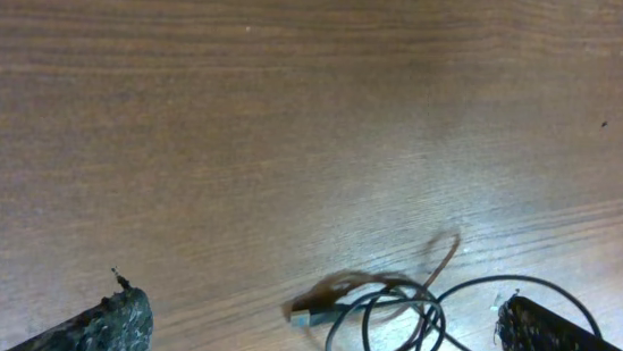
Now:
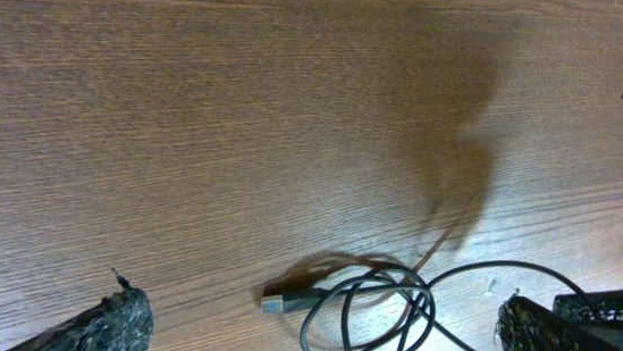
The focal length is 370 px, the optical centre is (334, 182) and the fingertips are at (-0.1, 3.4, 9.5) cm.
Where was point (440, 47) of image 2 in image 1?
[438, 92]
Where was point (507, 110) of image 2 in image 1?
[500, 142]
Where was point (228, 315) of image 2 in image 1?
[262, 329]
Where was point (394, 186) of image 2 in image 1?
[403, 211]
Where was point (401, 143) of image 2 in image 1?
[407, 173]
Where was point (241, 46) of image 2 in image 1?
[273, 99]
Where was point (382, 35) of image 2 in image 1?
[390, 85]
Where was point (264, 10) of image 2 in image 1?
[291, 71]
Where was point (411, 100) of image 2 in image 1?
[415, 137]
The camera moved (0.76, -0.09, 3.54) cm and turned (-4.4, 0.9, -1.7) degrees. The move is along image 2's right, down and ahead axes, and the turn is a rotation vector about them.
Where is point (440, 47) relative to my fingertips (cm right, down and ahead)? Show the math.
Same point in image 1: (438, 92)
Lens distortion: small
Corrected for the turn = (438, 92) rotated by (4.4, -0.9, 1.7) degrees = (437, 65)
Disparity in y = 65 - 47 = 18 px
Pixels from centre = 65 - 182 = -117 px
Depth = (focal length * move down - pixels from centre * move ahead) / disparity = (370 * (-0.09) - (-117) * 3.54) / 18 = (-33.3 - (-414.18)) / 18 = 380.88 / 18 = 21.2 cm
Right of the camera = (x - centre x) * depth / focal length = (440 - 334) * 21.2 / 370 = 6.1 cm
Down from the camera = (y - centre y) * depth / focal length = (47 - 182) * 21.2 / 370 = -7.7 cm
Offset = (right, down, depth) - fingertips = (6.1, -7.7, 21.2) - (-0.1, 3.4, 9.5) = (6.2, -11.1, 11.7) cm
Between the fingers? no
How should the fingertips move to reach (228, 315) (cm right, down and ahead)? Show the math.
Same point in image 1: (262, 329)
Lens distortion: small
Corrected for the turn = (262, 329) rotated by (4.4, -0.9, 1.7) degrees = (254, 295)
Disparity in x = 254 - 228 = 26 px
Pixels from centre = 254 - 334 = -80 px
Depth = (focal length * move right - pixels from centre * move ahead) / disparity = (370 * 0.76 - (-80) * 3.54) / 26 = (281.2 - (-283.2)) / 26 = 564.4 / 26 = 21.7 cm
Right of the camera = (x - centre x) * depth / focal length = (228 - 334) * 21.7 / 370 = -6.2 cm
Down from the camera = (y - centre y) * depth / focal length = (315 - 182) * 21.7 / 370 = 7.8 cm
Offset = (right, down, depth) - fingertips = (-6.2, 7.8, 21.7) - (-0.1, 3.4, 9.5) = (-6.1, 4.4, 12.2) cm
Between the fingers? no
